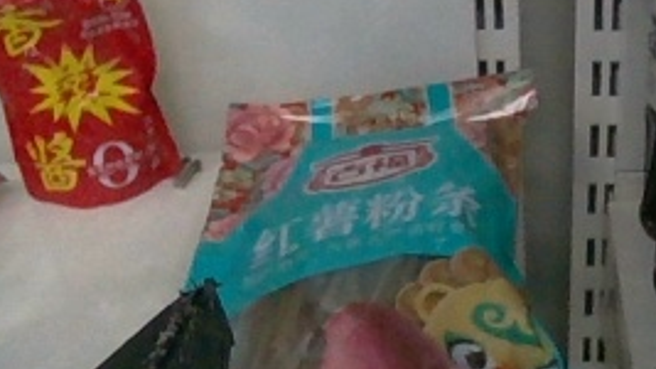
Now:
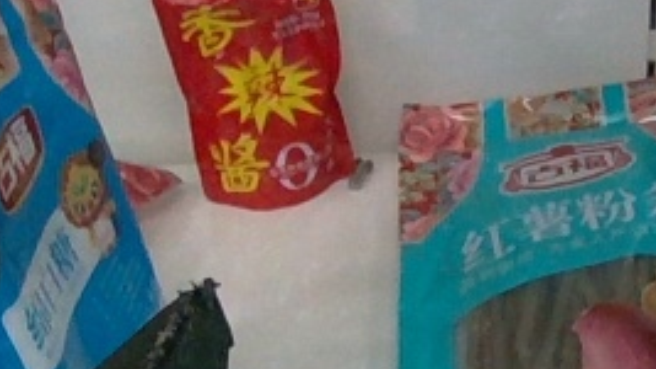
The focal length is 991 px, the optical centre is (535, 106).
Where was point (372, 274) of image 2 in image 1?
[174, 271]
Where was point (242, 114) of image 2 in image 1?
[54, 113]
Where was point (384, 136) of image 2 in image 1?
[216, 135]
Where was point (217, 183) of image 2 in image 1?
[37, 181]
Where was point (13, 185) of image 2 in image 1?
out of view
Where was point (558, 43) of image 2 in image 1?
[386, 42]
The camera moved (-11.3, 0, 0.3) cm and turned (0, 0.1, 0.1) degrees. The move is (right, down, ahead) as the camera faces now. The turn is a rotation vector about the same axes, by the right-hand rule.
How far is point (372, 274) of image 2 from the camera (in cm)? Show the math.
Match in image 1: (174, 271)
Lens distortion: small
Without the rotation = (174, 271) rotated by (0, -0.1, -0.1) degrees = (172, 272)
Parallax in x = 172 - 372 = -200 px
Pixels from centre = 172 - 535 = -363 px
Depth = (focal length * move right - pixels from centre * move ahead) / parallax = (991 * (-11.3) - (-363) * 0.3) / (-200) = (-11198.3 - (-108.9)) / (-200) = -11089.4 / (-200) = 55.4 cm
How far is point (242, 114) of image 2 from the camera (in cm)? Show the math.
Match in image 1: (54, 113)
Lens distortion: small
Without the rotation = (54, 113) rotated by (0, -0.1, -0.1) degrees = (52, 114)
Parallax in x = 52 - 242 = -190 px
Pixels from centre = 52 - 535 = -483 px
Depth = (focal length * move right - pixels from centre * move ahead) / parallax = (991 * (-11.3) - (-483) * 0.3) / (-190) = (-11198.3 - (-144.9)) / (-190) = -11053.4 / (-190) = 58.2 cm
